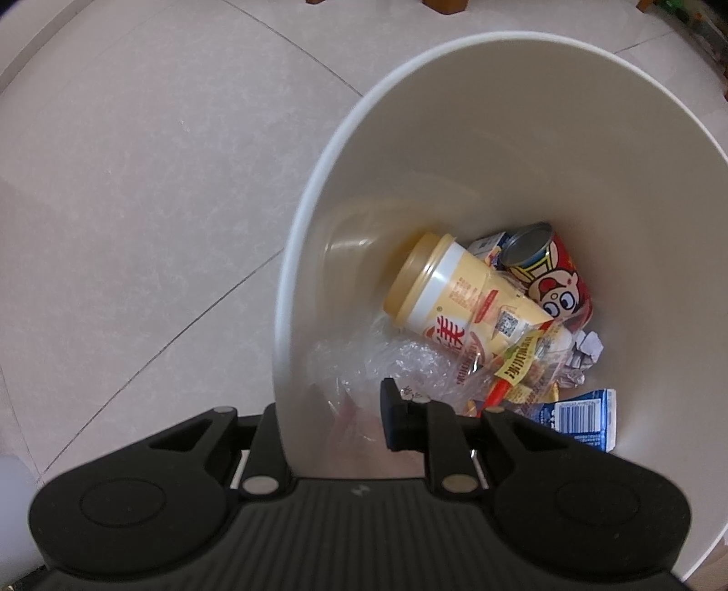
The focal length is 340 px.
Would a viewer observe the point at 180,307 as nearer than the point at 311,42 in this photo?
Yes

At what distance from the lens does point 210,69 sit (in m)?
0.445

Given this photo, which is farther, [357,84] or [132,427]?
[357,84]

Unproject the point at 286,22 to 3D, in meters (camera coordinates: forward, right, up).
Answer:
(0.454, -0.134, 0.527)

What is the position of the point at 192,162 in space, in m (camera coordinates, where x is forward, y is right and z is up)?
(0.410, -0.236, 0.207)

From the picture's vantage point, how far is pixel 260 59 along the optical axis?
0.440 meters

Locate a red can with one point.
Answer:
(551, 273)

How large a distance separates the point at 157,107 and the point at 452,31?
53.0 centimetres

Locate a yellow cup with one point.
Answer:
(455, 296)

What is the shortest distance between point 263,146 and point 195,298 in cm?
21.8

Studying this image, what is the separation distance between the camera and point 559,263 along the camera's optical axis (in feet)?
0.706

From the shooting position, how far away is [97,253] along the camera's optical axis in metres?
0.395

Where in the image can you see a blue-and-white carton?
[587,414]

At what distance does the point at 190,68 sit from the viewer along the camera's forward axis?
1.475ft

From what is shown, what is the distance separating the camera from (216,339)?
1.198 feet

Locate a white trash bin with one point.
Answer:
(455, 114)

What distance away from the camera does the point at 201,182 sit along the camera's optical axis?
1.322 feet

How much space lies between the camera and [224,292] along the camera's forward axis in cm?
37.4

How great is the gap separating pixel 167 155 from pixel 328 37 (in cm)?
33.0

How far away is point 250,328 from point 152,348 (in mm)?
140
